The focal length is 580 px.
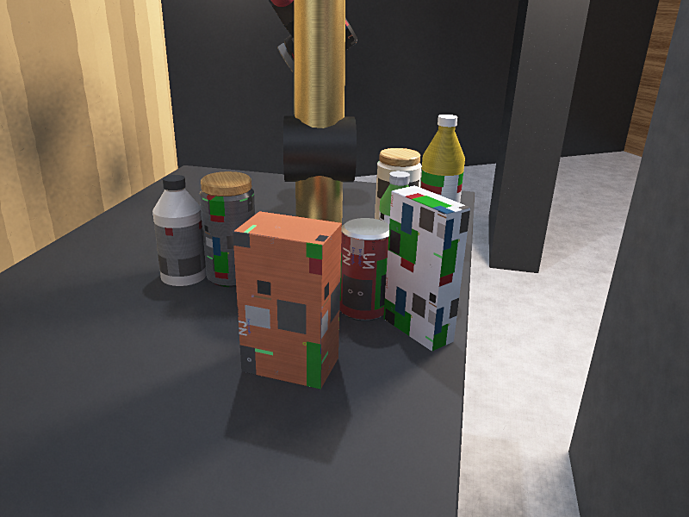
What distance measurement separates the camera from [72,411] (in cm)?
58.7

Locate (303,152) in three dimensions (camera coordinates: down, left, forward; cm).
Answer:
(-14.6, 5.7, 80.4)

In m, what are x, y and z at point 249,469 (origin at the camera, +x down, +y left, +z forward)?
(0.190, 0.086, 0.523)

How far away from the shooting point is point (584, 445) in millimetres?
1341

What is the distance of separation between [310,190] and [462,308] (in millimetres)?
273

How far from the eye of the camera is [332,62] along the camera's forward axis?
79.5cm

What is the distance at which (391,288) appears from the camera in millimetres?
733

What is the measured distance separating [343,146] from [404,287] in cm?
22.5

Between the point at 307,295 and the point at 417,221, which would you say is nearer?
the point at 307,295

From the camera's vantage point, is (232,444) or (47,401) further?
(47,401)

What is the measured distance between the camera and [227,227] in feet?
2.583

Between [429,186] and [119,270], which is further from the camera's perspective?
[429,186]

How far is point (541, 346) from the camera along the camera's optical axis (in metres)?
1.924

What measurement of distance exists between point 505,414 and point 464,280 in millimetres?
887

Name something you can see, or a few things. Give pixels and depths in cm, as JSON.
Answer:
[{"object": "bottle", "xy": [179, 234], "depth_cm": 80.0}, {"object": "can", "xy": [363, 268], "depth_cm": 72.1}, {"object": "box", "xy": [425, 264], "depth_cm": 67.1}]

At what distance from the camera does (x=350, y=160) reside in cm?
81.1

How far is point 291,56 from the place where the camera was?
3.518 ft

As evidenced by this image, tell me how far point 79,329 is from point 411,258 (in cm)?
42.1
